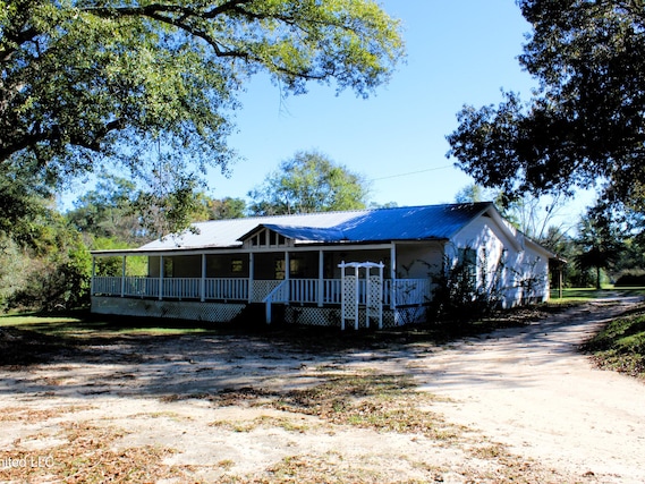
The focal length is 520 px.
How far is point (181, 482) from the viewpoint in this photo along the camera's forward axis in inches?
165

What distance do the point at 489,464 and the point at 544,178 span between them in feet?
55.6

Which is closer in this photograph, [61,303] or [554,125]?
[554,125]

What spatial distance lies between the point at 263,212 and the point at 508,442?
181 ft

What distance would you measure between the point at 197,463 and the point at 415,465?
1.94 metres

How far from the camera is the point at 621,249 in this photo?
145 feet

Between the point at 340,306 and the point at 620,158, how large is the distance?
11034 millimetres

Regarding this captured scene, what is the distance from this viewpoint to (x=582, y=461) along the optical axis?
15.4ft

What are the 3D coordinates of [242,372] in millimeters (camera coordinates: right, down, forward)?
(-1501, 2431, 9688)

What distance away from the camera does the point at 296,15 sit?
16.3 meters

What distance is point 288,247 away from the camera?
18864 mm

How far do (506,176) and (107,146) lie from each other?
14.5 m

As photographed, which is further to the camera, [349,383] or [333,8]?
[333,8]

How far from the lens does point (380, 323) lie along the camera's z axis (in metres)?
16.5

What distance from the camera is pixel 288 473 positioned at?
4.40m

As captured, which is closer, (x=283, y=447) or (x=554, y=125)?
(x=283, y=447)

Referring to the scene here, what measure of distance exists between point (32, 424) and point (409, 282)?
13.6 meters

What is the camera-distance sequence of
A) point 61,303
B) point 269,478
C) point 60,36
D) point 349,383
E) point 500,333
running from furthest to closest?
1. point 61,303
2. point 500,333
3. point 60,36
4. point 349,383
5. point 269,478

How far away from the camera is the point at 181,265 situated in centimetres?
2674

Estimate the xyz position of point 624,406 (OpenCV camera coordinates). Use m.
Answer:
(3.92, 2.14, 6.80)

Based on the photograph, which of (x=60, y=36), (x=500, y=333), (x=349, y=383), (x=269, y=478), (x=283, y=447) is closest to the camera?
(x=269, y=478)

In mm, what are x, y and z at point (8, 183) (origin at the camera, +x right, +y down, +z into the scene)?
(-13141, -2464, 21652)

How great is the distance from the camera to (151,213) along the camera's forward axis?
15622 mm
